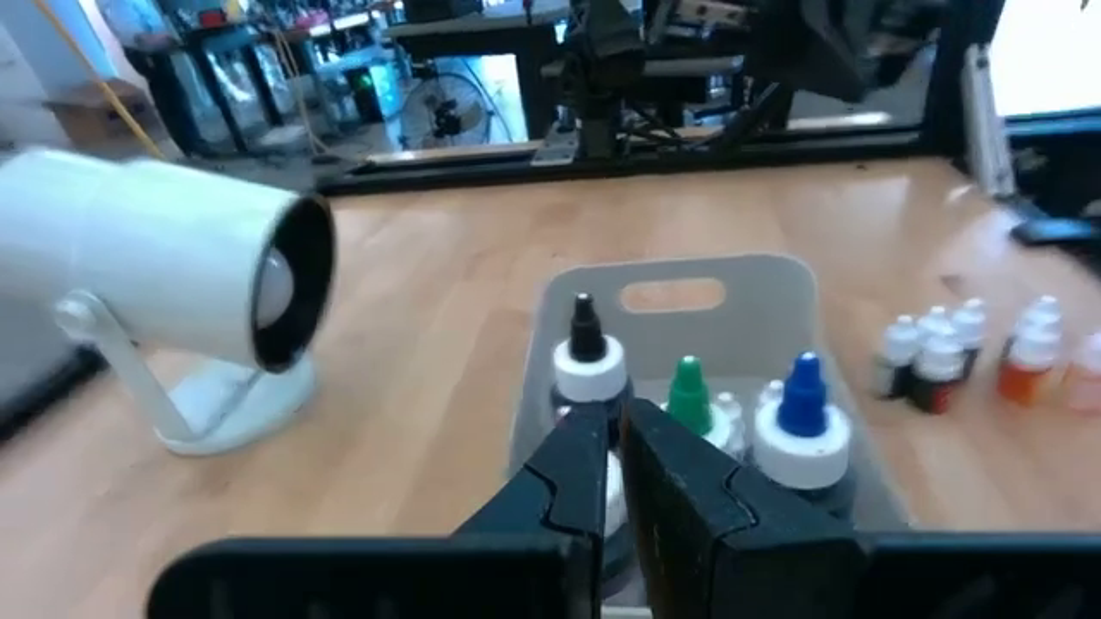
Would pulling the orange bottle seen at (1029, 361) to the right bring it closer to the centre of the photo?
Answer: No.
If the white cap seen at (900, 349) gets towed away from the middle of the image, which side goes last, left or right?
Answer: Left.
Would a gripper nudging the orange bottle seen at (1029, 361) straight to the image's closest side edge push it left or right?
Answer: Right.
